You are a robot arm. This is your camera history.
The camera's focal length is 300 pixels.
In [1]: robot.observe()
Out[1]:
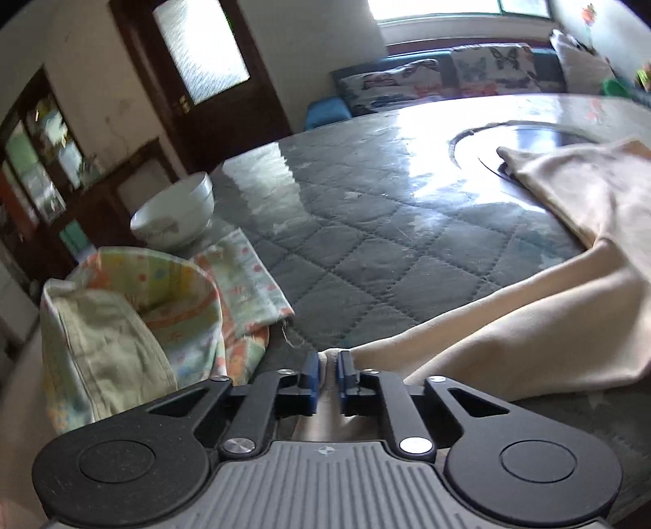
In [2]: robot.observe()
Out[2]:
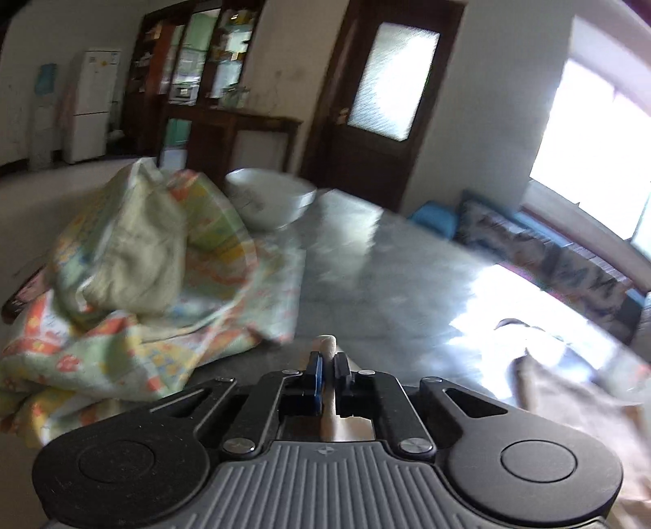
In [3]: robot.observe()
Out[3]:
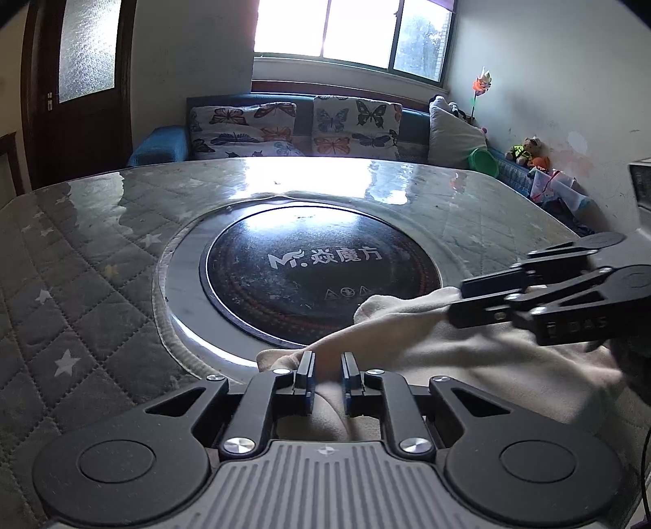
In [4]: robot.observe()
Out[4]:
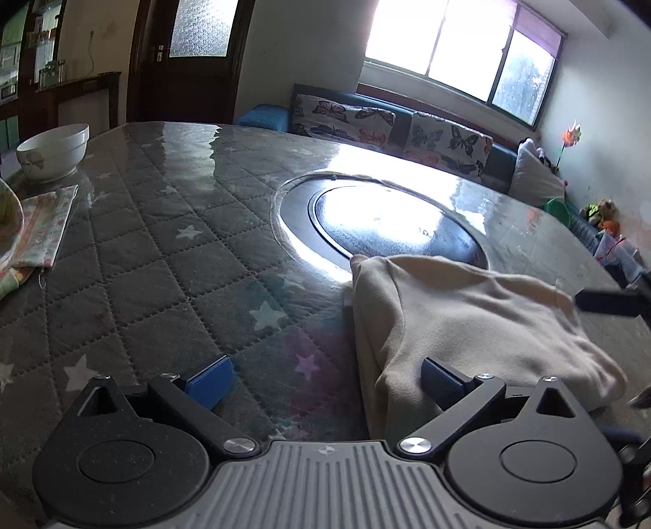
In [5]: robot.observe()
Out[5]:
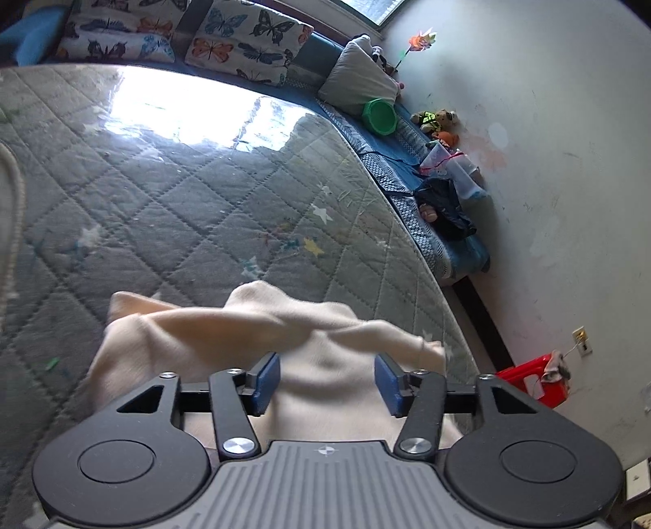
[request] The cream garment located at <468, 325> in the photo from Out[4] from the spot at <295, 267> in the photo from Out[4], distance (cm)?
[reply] 13.8 cm.
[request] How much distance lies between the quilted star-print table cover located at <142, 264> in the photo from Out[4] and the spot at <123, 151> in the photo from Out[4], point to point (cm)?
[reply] 32.0 cm.
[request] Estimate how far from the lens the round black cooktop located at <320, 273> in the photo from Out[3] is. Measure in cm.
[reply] 26.8 cm.
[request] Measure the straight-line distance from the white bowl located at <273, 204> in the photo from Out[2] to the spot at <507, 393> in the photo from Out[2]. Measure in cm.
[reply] 35.6 cm.
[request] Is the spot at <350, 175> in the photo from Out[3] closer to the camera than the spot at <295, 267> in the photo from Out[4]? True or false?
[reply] False.
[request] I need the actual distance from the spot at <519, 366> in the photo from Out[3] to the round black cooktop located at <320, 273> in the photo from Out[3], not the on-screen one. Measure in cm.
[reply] 17.9 cm.
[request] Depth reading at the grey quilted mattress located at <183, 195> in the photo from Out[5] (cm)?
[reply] 23.4 cm.
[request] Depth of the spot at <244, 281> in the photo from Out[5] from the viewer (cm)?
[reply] 22.6 cm.
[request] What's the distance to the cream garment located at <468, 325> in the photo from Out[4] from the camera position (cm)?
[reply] 19.2 cm.
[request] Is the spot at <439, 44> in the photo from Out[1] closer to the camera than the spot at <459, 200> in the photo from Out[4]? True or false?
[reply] False.
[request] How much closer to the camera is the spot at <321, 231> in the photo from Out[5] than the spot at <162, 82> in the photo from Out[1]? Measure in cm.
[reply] 130.9 cm.
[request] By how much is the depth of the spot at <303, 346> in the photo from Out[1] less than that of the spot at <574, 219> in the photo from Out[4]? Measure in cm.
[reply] 152.8 cm.
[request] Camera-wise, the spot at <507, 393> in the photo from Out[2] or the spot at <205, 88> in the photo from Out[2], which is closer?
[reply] The spot at <507, 393> in the photo from Out[2].
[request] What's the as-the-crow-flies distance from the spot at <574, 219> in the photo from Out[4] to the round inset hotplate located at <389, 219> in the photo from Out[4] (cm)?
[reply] 234.9 cm.
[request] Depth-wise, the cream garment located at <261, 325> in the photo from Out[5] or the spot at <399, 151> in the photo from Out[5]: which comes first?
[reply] The cream garment located at <261, 325> in the photo from Out[5].
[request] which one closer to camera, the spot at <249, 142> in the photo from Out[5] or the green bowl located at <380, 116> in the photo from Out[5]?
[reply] The spot at <249, 142> in the photo from Out[5].
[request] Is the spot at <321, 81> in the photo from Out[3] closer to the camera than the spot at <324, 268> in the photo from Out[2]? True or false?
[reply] False.
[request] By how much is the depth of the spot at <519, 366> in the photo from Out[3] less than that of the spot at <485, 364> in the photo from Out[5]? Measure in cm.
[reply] 161.8 cm.
